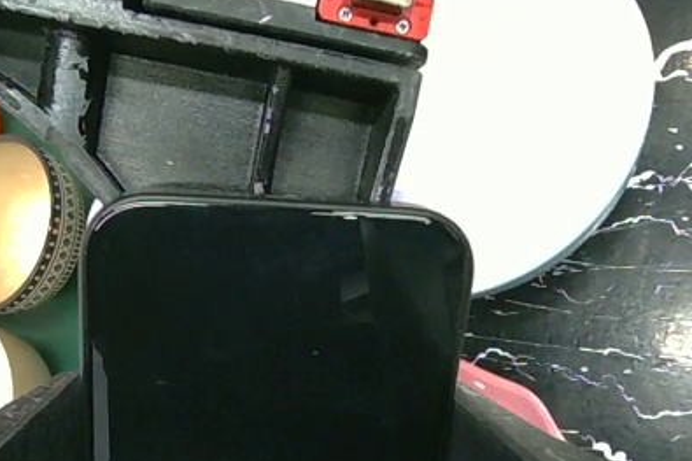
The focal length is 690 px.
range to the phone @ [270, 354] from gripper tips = 3.0 centimetres
